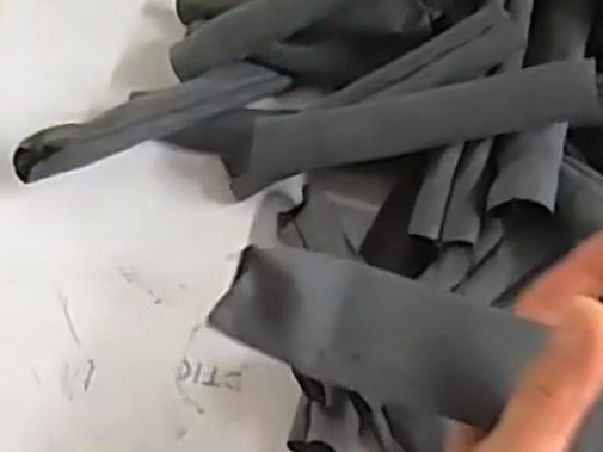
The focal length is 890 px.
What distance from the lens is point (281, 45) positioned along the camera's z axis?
0.571 metres

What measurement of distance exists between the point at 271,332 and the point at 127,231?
0.794ft

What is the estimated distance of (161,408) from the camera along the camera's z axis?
0.455 metres

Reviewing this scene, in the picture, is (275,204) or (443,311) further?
(275,204)

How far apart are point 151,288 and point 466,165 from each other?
7.37 inches

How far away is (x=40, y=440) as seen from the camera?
0.446 meters

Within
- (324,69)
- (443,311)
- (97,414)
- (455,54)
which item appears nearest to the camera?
(443,311)

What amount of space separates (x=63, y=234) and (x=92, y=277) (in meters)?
0.035

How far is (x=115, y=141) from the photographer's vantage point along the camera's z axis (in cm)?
51.2

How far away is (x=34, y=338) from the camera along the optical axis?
0.481 m

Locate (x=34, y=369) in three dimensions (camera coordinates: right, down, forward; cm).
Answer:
(-14.1, 7.6, 47.0)

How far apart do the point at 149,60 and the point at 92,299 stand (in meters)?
0.195

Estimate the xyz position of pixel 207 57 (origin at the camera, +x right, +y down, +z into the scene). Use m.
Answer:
(-0.059, -0.106, 0.562)

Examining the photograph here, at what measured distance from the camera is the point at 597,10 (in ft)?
1.688

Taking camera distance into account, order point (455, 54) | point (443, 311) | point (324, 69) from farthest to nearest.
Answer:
point (324, 69), point (455, 54), point (443, 311)

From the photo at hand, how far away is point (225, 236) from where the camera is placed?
519mm

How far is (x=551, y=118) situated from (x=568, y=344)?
0.220 m

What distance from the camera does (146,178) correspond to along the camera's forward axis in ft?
1.787

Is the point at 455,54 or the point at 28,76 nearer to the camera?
the point at 455,54

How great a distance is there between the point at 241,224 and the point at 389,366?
242 millimetres

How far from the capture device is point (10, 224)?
0.520 metres

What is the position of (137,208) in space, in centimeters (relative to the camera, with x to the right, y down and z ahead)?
(-9.8, -1.1, 53.3)

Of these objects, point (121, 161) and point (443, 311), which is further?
point (121, 161)
